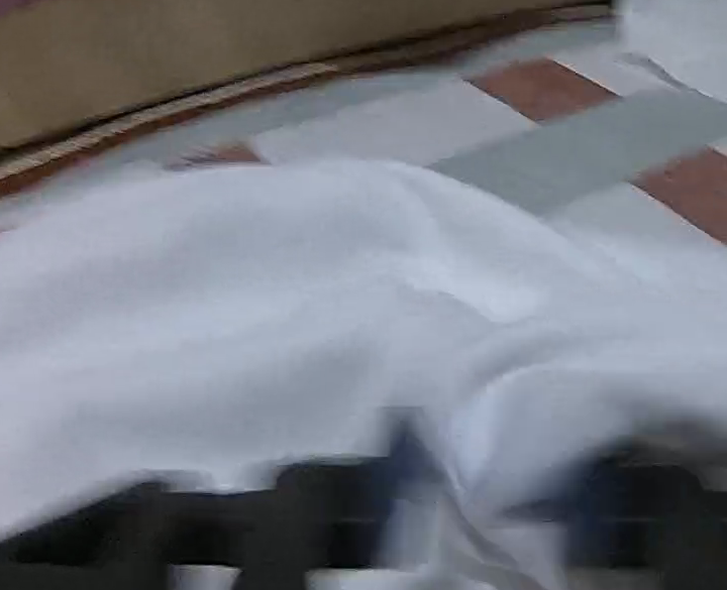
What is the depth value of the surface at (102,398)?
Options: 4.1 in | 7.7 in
7.7 in
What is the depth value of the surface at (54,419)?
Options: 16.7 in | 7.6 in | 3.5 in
7.6 in
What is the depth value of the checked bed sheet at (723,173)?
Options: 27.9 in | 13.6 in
13.6 in
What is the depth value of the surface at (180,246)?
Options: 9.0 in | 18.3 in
9.0 in
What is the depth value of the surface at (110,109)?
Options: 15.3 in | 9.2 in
15.3 in
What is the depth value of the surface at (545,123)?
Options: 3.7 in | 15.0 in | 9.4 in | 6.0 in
15.0 in
